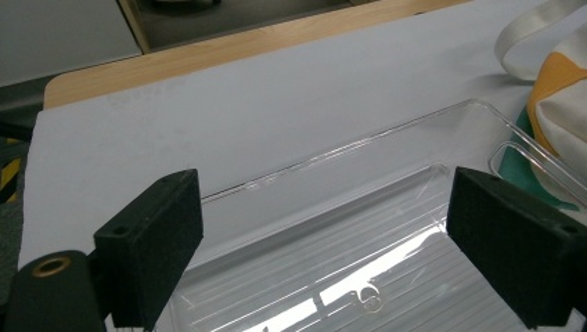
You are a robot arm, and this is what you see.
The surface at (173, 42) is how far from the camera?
Around 1.488m
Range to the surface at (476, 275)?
Around 0.215m
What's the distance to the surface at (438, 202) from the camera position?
Around 0.252m
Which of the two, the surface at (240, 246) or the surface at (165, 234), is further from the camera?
The surface at (240, 246)
